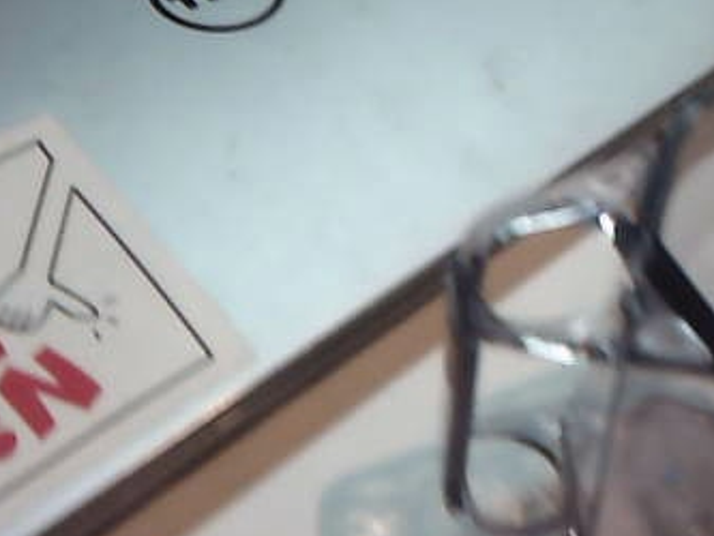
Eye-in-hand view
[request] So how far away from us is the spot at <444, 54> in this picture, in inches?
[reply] The camera is 11.1 inches from the spot at <444, 54>.
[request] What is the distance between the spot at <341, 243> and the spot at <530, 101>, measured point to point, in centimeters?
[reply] Roughly 7.5 centimeters in a straight line.
